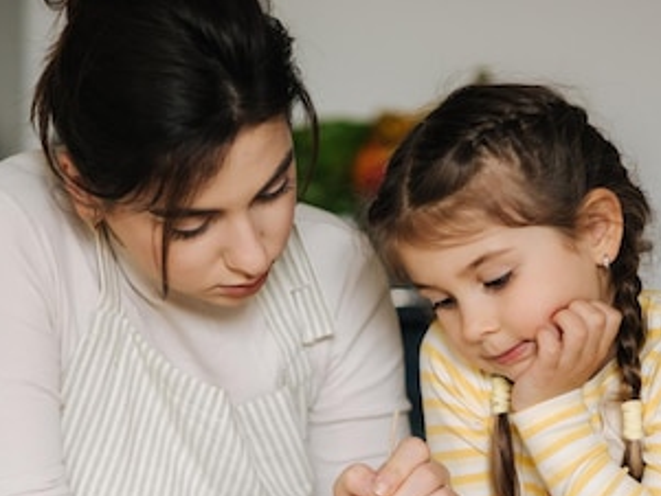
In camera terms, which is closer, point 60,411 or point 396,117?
point 60,411

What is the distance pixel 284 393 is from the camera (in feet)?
5.47

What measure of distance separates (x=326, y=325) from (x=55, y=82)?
35 cm

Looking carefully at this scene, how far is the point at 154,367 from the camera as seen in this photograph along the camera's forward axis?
1618 mm

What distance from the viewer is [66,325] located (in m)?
1.58

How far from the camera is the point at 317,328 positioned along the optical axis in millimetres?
1691

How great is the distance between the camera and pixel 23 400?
1478 mm

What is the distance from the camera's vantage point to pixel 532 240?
153 cm

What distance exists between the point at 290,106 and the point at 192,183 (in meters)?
0.14

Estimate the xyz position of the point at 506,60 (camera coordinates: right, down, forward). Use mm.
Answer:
(337, -360, 3413)

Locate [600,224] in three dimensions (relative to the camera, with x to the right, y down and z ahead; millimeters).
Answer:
(243, -21, 1599)

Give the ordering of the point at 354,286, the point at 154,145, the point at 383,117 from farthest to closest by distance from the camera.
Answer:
the point at 383,117 → the point at 354,286 → the point at 154,145

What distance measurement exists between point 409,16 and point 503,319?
203cm

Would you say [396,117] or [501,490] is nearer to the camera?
[501,490]

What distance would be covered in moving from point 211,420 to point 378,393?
164 millimetres

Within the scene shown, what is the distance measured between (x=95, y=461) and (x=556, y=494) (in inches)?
16.5

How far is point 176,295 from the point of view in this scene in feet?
5.50

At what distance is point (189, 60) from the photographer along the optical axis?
1451 mm

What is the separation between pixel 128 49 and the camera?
146cm

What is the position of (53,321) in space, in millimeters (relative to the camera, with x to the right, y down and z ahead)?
(-245, 65, 1566)

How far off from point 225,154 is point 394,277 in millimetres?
304

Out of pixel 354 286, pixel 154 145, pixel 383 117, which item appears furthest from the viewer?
pixel 383 117

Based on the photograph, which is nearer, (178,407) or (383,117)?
(178,407)
